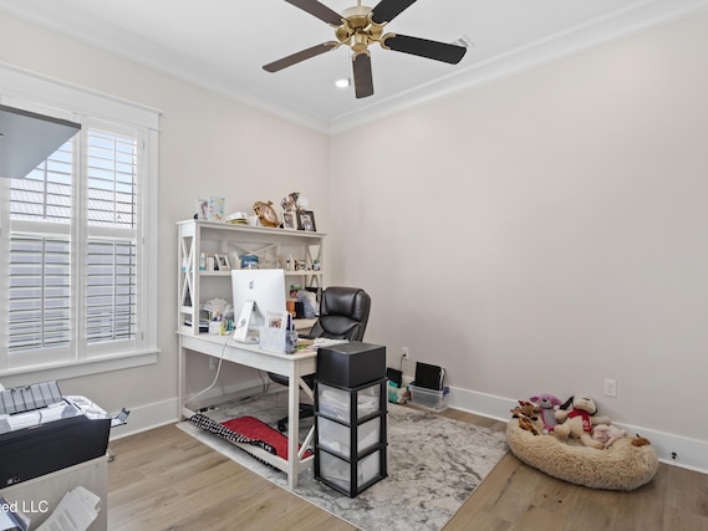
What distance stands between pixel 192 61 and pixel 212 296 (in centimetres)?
194

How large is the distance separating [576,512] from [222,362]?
274cm

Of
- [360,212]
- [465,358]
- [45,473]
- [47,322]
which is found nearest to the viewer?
[45,473]

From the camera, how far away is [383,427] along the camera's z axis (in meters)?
2.37

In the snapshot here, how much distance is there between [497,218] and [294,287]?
6.39 feet

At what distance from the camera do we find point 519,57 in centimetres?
329

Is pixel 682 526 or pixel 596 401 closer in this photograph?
pixel 682 526

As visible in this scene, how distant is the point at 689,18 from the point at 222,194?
11.6 ft

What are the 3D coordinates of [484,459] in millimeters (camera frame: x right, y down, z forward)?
(834, 1244, 2683)

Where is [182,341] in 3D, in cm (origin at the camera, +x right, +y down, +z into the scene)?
(-139, 61, 328)

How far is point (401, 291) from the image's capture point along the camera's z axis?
13.3 ft

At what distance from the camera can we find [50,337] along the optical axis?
2.61 meters

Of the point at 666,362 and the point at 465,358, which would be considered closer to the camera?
the point at 666,362

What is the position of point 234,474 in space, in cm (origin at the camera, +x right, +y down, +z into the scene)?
(-72, 125, 245)

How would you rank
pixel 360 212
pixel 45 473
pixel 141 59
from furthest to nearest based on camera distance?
1. pixel 360 212
2. pixel 141 59
3. pixel 45 473

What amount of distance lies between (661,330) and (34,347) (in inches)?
158

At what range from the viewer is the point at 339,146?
15.3ft

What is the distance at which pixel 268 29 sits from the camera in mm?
2897

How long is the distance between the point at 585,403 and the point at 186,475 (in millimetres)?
2631

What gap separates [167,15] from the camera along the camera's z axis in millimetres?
2716

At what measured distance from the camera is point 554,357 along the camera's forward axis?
3151mm

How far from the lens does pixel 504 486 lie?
237 centimetres

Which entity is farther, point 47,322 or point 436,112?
point 436,112
